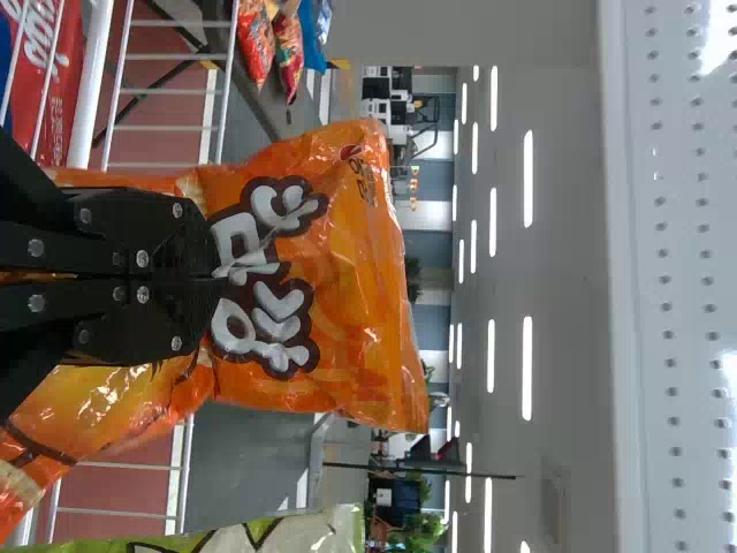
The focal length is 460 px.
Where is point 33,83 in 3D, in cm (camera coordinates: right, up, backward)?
(-21.8, 12.2, -28.8)

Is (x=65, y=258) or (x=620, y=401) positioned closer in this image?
(x=65, y=258)

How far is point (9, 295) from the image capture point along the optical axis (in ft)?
0.310

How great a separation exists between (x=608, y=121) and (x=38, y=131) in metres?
0.364

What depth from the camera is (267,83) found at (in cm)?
123.8

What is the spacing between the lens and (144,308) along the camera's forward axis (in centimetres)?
13.6

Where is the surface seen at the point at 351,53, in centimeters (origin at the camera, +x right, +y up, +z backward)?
(-10.4, 105.2, -215.2)

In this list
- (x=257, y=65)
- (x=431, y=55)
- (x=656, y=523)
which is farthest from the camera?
(x=431, y=55)

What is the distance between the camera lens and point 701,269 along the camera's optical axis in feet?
0.871

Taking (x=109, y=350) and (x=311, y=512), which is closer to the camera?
(x=109, y=350)

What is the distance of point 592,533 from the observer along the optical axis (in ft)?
11.533

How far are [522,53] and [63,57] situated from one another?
2141 millimetres

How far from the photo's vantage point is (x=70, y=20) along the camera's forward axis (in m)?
0.304

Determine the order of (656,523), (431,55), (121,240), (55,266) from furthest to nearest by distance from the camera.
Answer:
1. (431,55)
2. (656,523)
3. (121,240)
4. (55,266)

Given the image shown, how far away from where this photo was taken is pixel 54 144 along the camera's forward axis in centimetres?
30.1

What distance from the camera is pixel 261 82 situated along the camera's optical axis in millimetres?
1128

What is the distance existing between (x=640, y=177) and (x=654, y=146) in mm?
23

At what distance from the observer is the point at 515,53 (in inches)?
80.96

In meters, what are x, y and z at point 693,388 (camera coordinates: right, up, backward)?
(0.181, -0.065, -0.254)

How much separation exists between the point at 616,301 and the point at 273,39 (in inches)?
45.89

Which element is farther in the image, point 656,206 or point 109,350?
point 656,206

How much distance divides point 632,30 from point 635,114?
0.059 m

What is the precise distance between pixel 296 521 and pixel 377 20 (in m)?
2.083
